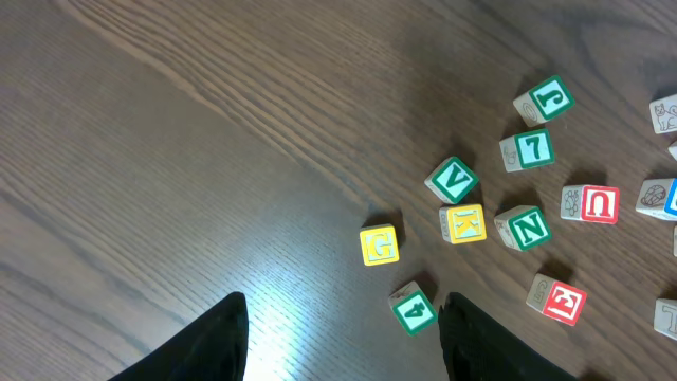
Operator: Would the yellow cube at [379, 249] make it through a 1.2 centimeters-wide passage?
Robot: no
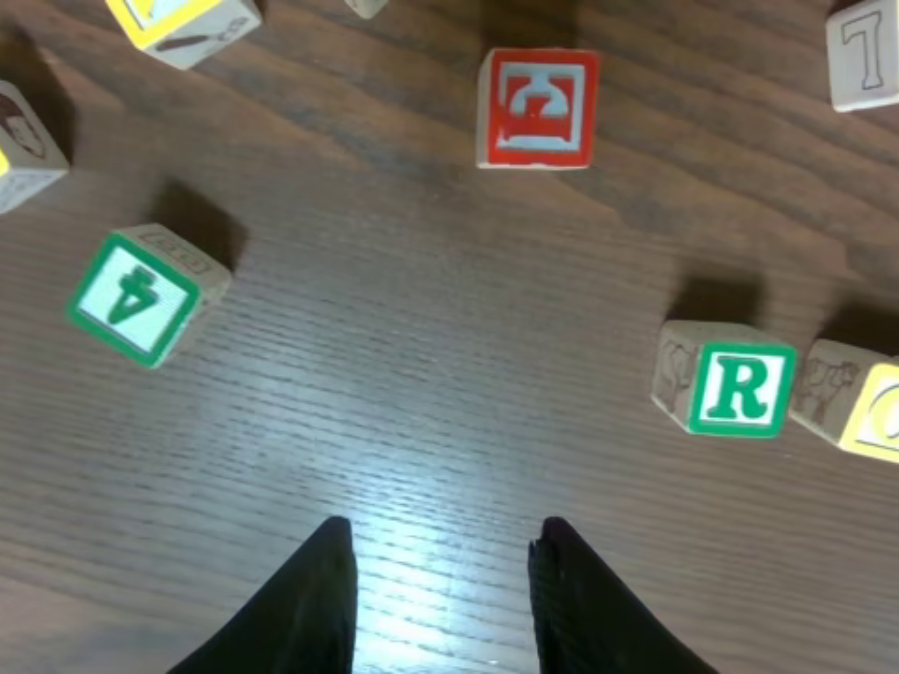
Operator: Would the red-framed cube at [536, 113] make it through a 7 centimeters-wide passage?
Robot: yes
